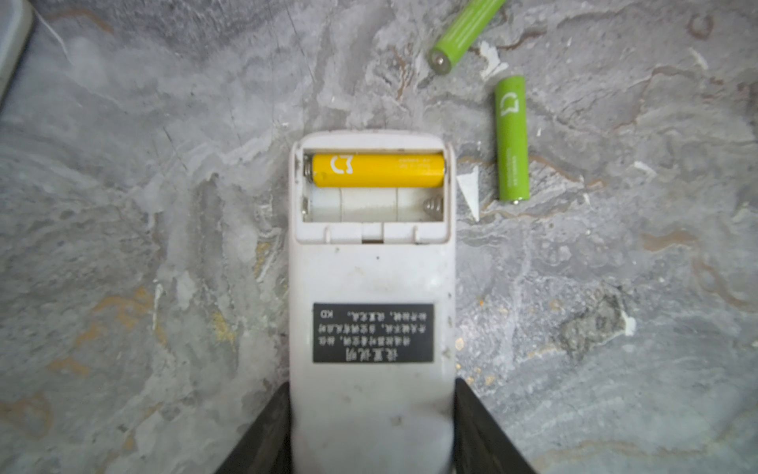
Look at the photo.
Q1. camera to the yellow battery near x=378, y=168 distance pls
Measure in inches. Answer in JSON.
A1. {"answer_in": 3.3}

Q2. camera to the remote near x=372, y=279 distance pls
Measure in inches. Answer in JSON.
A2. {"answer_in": 3.2}

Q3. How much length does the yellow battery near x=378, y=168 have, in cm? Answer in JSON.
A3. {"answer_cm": 4.3}

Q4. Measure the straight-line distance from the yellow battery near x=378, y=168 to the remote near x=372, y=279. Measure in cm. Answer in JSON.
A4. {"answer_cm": 3.3}

